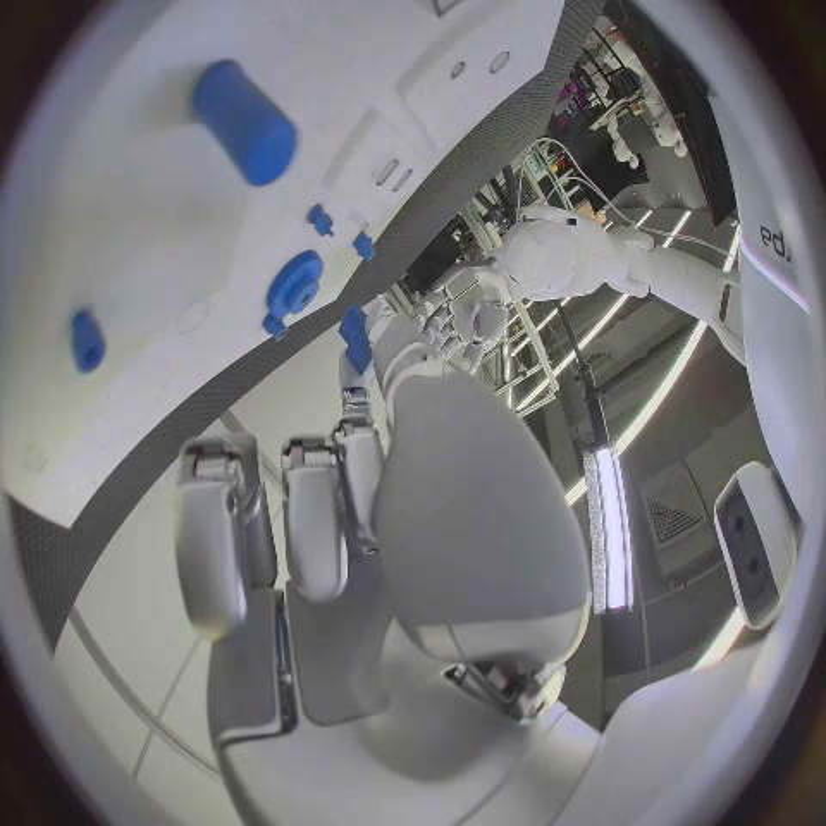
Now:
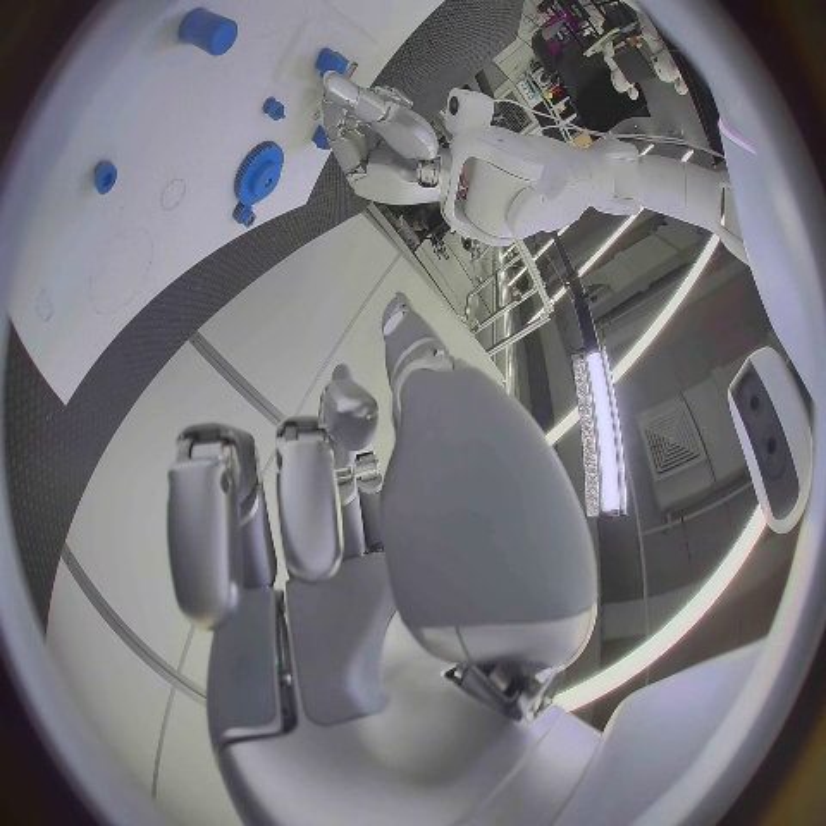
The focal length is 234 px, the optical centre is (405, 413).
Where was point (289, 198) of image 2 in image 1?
[321, 298]
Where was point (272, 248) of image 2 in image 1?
[297, 341]
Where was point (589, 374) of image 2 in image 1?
[600, 469]
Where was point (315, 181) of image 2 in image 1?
[348, 280]
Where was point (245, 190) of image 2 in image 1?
[278, 303]
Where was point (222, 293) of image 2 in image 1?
[242, 388]
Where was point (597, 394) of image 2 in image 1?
[608, 490]
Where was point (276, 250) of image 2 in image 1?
[300, 342]
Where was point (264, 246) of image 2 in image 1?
[289, 341]
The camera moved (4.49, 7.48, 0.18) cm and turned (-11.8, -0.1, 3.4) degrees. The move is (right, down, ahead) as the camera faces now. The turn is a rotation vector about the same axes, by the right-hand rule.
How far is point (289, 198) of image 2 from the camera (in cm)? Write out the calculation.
In image 1: (321, 298)
Lens distortion: too large to triangulate
Depth ≈ 26.4 cm
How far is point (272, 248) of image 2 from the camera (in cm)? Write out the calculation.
In image 1: (297, 341)
Lens distortion: too large to triangulate
Depth ≈ 33.6 cm
